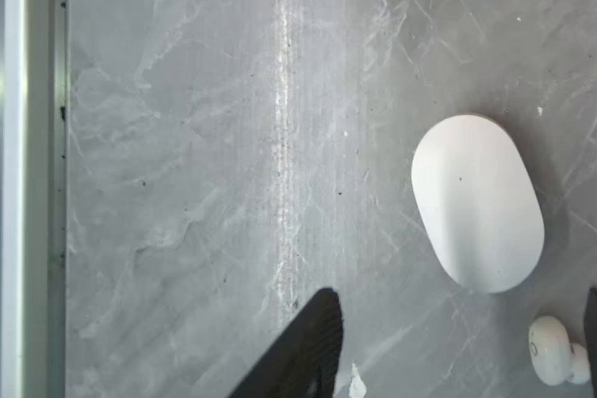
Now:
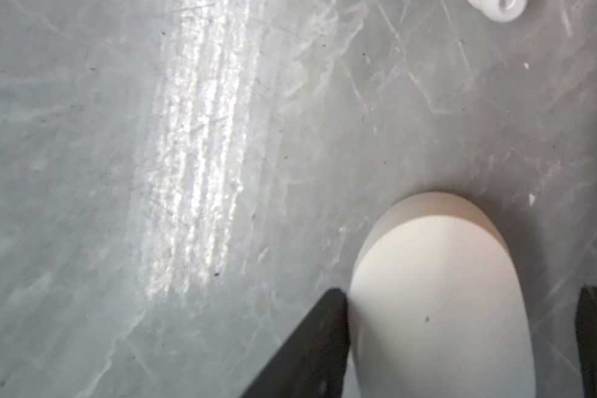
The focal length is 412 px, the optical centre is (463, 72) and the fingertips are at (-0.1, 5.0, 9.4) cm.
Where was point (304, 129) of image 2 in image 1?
[380, 89]
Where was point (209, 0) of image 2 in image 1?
[312, 19]
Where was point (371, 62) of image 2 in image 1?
[415, 38]
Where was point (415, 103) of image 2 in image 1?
[448, 58]
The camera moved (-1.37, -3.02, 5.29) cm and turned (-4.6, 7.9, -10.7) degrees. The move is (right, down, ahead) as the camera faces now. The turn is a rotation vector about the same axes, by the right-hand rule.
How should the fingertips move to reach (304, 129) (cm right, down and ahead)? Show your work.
In image 1: (380, 89)
Lens distortion: small
Without the rotation = (380, 89) rotated by (4.6, -7.9, 10.7) degrees = (320, 34)
Parallax in y = 34 - 129 = -95 px
Pixels from centre = 34 - 72 = -38 px
Depth = (focal length * move down - pixels from centre * move ahead) / parallax = (412 * (-3.02) - (-38) * 5.29) / (-95) = (-1244.24 - (-201.02)) / (-95) = -1043.22 / (-95) = 11.0 cm
Right of the camera = (x - centre x) * depth / focal length = (304 - 463) * 11.0 / 412 = -4.2 cm
Down from the camera = (y - centre y) * depth / focal length = (129 - 72) * 11.0 / 412 = 1.5 cm
From the fingertips = (right, down, depth) - fingertips = (-4.2, 1.5, 11.0) - (-0.1, 5.0, 9.4) = (-4.1, -3.5, 1.6) cm
Between the fingers? no
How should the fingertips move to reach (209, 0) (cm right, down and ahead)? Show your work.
In image 1: (312, 19)
Lens distortion: small
Without the rotation = (312, 19) rotated by (4.6, -7.9, 10.7) degrees = (258, -54)
Parallax in y = -54 - 0 = -54 px
Pixels from centre = -54 - 72 = -126 px
Depth = (focal length * move down - pixels from centre * move ahead) / parallax = (412 * (-3.02) - (-126) * 5.29) / (-54) = (-1244.24 - (-666.54)) / (-54) = -577.7 / (-54) = 10.7 cm
Right of the camera ≈ -6.6 cm
Down from the camera ≈ -1.7 cm
From the fingertips = (right, down, depth) - fingertips = (-6.6, -1.7, 10.7) - (-0.1, 5.0, 9.4) = (-6.5, -6.7, 1.3) cm
Between the fingers? no
